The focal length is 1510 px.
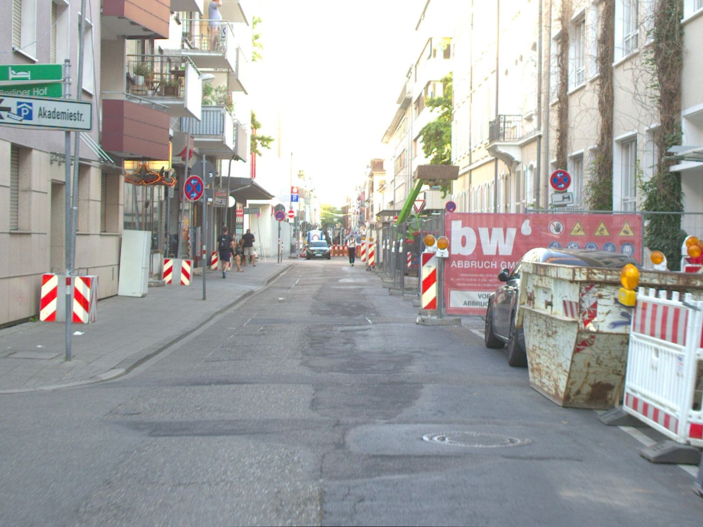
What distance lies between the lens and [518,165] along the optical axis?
5855 centimetres

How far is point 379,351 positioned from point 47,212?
739 centimetres

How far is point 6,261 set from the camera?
838 inches

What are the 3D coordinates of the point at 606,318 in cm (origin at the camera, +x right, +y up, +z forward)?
(212, -45, 1251)

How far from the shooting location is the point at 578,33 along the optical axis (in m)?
43.9

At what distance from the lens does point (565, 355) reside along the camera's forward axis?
13.8 metres

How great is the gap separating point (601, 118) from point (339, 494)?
33010mm

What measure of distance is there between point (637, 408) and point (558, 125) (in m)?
36.5

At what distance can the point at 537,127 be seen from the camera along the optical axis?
54692 mm

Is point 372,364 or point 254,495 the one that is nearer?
point 254,495

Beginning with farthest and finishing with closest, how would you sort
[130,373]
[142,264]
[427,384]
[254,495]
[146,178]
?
[146,178]
[142,264]
[130,373]
[427,384]
[254,495]

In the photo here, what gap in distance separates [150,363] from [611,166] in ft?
69.1

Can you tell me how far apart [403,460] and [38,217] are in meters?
15.3

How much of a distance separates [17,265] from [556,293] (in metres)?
10.4

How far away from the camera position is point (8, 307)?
24.5 m

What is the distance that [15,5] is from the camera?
21.7m

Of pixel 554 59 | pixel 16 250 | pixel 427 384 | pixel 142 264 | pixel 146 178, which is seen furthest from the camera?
pixel 554 59

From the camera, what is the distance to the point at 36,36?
2407 centimetres

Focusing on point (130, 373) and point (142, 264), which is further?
point (142, 264)

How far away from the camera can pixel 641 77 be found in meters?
35.2

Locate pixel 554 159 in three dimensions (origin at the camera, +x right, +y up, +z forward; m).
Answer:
(6.56, 3.35, 48.58)

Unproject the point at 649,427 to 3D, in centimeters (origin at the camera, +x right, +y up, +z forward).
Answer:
(240, -131, 1213)
